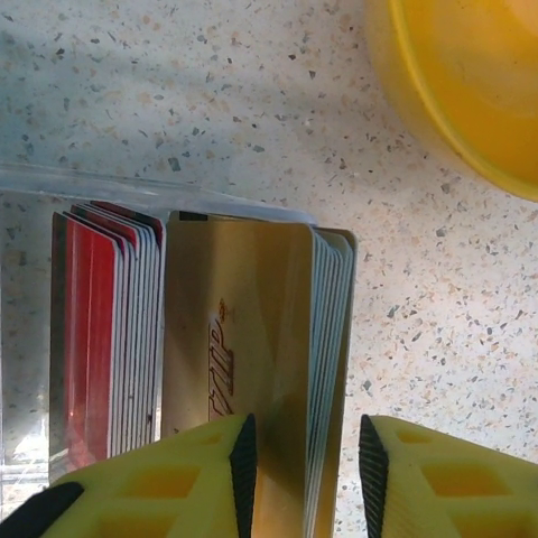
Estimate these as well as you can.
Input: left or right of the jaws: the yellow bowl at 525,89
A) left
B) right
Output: B) right
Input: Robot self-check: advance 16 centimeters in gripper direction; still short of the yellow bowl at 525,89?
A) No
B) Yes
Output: A) No
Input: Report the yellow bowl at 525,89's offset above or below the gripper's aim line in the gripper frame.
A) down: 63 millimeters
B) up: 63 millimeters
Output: B) up: 63 millimeters
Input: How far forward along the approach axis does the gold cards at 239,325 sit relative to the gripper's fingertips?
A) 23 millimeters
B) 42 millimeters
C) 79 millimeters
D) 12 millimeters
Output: D) 12 millimeters
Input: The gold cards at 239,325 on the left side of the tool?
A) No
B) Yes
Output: B) Yes
